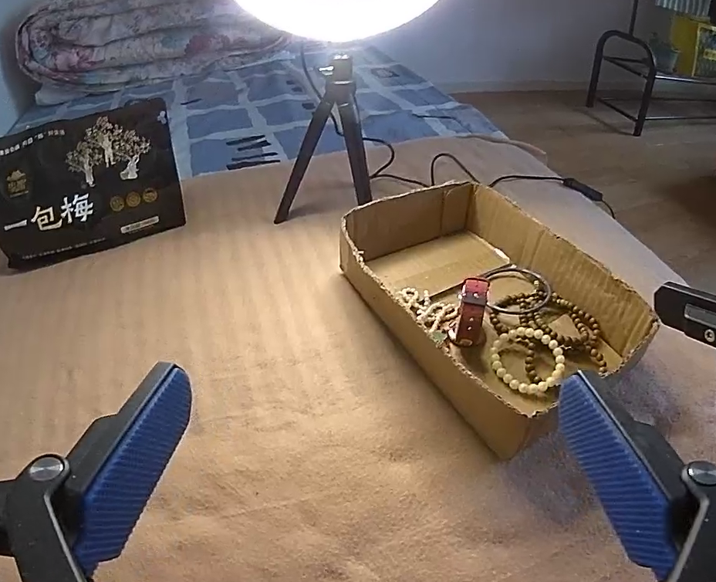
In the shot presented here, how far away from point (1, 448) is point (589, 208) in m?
0.719

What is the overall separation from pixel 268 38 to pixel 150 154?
773 millimetres

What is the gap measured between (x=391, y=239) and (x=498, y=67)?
1.734 meters

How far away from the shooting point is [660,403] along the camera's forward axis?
1.115ft

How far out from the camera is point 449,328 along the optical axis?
408 millimetres

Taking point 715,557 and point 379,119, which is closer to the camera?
point 715,557

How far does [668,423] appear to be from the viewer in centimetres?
32.5

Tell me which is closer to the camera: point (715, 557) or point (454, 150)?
point (715, 557)

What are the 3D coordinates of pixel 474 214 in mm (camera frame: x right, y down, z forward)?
(127, -82, 505)

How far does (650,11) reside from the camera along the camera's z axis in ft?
4.982

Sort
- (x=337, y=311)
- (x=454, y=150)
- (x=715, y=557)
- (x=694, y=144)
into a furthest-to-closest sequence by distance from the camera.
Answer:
(x=694, y=144) → (x=454, y=150) → (x=337, y=311) → (x=715, y=557)

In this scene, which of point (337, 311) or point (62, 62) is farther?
point (62, 62)

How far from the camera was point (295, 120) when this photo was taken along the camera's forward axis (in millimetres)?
808

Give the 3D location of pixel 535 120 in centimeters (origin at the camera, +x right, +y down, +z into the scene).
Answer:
(69.6, -65.6, 167.5)

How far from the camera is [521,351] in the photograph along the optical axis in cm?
38.2

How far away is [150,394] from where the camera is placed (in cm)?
9.0

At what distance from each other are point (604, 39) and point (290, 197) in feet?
5.948

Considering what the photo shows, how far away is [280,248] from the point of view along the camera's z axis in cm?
50.6

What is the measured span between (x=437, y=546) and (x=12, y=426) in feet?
1.128

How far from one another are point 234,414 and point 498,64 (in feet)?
6.423

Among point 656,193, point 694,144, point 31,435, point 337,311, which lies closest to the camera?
point 31,435

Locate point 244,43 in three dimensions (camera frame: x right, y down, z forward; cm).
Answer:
(-29.1, -61.5, 105.6)

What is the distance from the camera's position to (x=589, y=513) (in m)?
0.277
